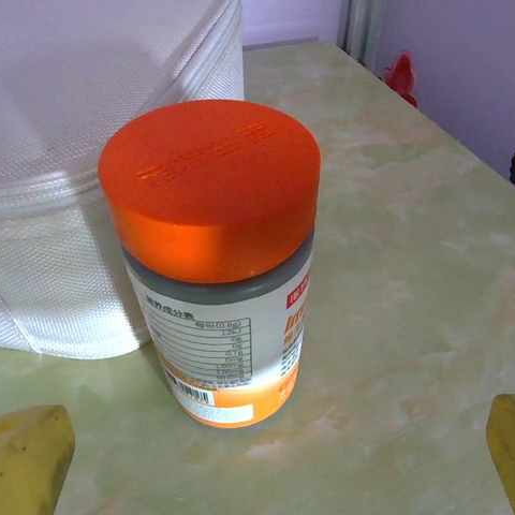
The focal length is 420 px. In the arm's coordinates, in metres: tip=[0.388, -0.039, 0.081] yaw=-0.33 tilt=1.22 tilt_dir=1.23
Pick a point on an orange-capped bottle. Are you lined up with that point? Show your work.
Orange-capped bottle: pixel (212, 258)
Where the gripper would land if lowered straight down: (277, 510)
Offset right in the picture: about -0.014 m
Offset up in the picture: about 0.024 m
Picture right, in the arm's axes = (cos(yaw), sin(yaw)) = (cos(-0.33), sin(-0.33)) = (0.946, -0.324)
Picture up, in the arm's axes = (-sin(yaw), cos(yaw)) = (0.324, 0.946)
Move = offset right * picture right + offset up * picture up = -0.014 * (0.946, -0.324) + 0.024 * (0.324, 0.946) = (-0.005, 0.027) m
New position = tip + move = (0.388, -0.039) + (-0.005, 0.027) = (0.383, -0.012) m
Distance to move = sqrt((-0.005)^2 + 0.027^2) = 0.027 m
Lined up (within 0.02 m)? 0.027 >= 0.02, so no
